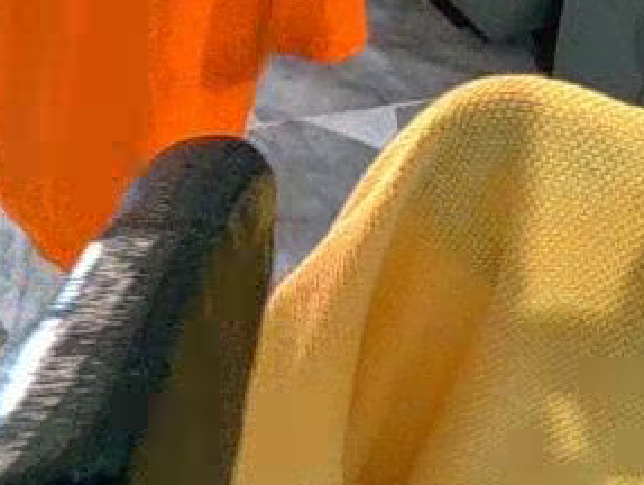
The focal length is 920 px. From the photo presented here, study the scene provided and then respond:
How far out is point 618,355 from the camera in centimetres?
11.3

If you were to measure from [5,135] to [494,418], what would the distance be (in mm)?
856

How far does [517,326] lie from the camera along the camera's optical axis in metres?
0.12

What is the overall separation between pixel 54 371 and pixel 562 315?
6.9 cm

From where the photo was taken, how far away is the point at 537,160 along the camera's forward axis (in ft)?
0.35

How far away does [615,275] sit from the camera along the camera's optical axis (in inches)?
4.27

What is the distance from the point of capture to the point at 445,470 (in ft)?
0.43

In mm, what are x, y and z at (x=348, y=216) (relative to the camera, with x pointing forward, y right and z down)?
(122, 4, -4)

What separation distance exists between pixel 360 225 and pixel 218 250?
0.04m

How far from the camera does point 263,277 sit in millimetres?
97

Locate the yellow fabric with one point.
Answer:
(618, 456)

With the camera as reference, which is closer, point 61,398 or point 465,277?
point 61,398

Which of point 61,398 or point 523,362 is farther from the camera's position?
point 523,362

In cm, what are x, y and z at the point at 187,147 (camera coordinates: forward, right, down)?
(9.7, -1.4, -1.0)

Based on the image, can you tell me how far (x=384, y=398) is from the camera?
134 millimetres

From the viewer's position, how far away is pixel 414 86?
51.66 inches
